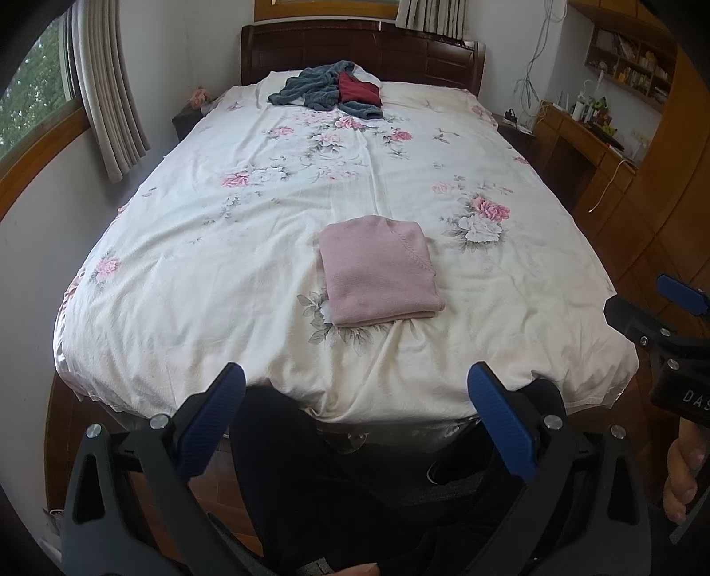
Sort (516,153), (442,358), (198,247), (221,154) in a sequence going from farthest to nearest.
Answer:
(516,153) → (221,154) → (198,247) → (442,358)

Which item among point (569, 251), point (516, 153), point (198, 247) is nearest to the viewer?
point (198, 247)

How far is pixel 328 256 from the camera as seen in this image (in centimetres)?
55.1

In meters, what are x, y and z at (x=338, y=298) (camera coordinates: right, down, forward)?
(-0.034, 0.012, 0.504)

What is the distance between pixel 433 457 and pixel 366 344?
0.602 metres

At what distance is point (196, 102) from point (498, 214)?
2.018 m

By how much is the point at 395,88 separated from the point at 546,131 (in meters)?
1.476

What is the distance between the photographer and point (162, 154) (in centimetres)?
136.5

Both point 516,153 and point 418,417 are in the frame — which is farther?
point 516,153

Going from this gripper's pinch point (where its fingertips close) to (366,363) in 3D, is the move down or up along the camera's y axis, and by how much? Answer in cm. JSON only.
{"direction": "down", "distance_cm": 8.9}

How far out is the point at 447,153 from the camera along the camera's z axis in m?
0.960

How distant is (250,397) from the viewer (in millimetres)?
374

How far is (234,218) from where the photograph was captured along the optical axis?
2.106 ft

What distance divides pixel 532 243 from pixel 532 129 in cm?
213.2

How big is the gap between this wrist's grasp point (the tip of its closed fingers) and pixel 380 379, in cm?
33.0

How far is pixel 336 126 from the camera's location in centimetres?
104.6

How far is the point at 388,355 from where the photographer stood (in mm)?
465

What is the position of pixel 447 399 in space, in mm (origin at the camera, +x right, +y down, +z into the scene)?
(157, 188, 431)

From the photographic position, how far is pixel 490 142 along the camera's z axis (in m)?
1.124

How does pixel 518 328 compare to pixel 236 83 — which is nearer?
pixel 518 328

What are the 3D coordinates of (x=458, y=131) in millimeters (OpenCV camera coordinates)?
(509, -800, 1127)

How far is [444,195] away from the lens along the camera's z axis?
2.570ft

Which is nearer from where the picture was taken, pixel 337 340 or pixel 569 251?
pixel 337 340

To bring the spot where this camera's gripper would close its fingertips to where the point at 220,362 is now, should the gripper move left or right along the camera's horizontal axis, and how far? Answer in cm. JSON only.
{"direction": "left", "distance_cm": 23.7}

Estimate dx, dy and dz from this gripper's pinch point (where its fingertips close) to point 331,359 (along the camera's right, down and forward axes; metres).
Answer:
(-0.043, 0.079, 0.318)

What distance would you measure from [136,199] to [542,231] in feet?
4.388

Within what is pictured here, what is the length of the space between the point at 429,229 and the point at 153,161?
5.846 ft
